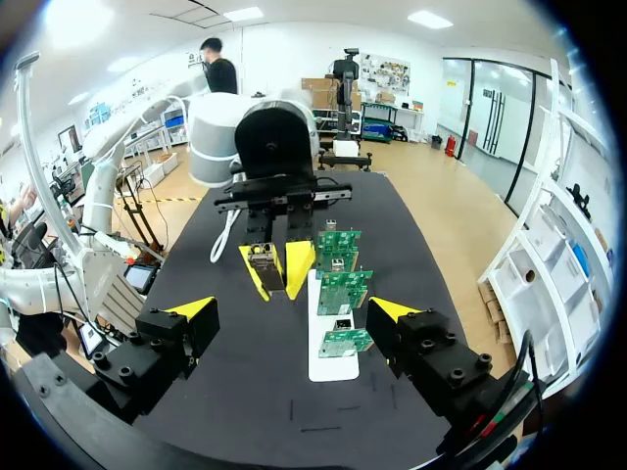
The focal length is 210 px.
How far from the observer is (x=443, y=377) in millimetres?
40

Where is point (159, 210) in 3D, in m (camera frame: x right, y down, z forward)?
(-1.623, -0.215, 1.976)

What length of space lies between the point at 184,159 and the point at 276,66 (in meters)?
2.41

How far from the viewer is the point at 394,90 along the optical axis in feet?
10.34

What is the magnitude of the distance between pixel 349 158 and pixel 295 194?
2.43 m

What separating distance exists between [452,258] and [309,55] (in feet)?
12.64

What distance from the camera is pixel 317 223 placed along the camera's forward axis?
548mm

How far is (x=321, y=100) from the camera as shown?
3.22m

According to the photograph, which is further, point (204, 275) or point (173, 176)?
point (173, 176)

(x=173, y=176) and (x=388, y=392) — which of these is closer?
(x=388, y=392)

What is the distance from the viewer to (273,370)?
0.27 meters

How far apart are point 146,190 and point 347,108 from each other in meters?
2.98

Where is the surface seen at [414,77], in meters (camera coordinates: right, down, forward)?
(2.338, -3.091, 2.900)

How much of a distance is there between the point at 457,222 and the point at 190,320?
7.583 feet

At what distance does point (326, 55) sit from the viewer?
2.78 m

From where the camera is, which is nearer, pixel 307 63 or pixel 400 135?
pixel 307 63

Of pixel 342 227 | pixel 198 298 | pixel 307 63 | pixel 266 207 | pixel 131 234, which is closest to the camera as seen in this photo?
pixel 266 207

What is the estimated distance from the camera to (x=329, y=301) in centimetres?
28.8

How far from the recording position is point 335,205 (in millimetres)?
611

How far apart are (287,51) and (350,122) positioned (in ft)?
7.08

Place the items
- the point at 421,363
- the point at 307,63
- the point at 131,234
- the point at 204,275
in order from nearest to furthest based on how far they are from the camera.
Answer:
the point at 421,363, the point at 204,275, the point at 131,234, the point at 307,63

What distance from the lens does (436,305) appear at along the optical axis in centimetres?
34.0

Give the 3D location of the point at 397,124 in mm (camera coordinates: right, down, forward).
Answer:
(2028, -2183, 3613)
